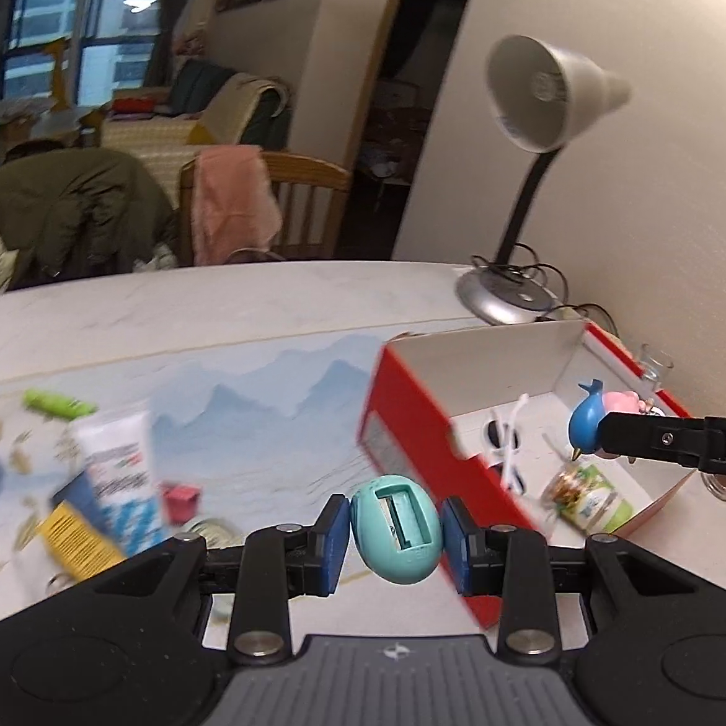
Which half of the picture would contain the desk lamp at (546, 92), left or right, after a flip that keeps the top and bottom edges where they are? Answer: left
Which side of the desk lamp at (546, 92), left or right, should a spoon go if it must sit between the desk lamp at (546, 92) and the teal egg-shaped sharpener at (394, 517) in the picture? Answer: left
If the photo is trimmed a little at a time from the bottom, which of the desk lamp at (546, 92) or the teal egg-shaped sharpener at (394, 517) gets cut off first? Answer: the teal egg-shaped sharpener
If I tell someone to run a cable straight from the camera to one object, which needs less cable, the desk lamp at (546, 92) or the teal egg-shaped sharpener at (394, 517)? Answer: the teal egg-shaped sharpener
